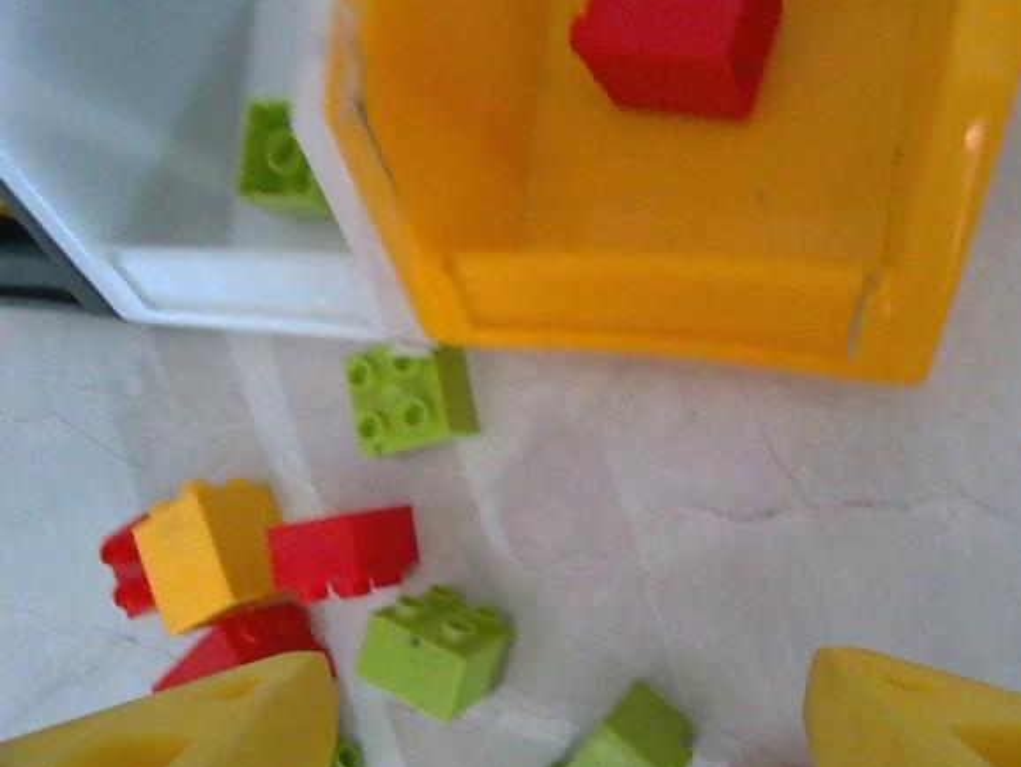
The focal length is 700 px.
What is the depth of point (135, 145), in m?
0.216
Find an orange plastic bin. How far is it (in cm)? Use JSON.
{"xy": [652, 306], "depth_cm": 15.4}
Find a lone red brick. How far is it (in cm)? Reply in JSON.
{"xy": [682, 50], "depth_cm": 15.6}
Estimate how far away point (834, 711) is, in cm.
8.4
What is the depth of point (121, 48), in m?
0.209
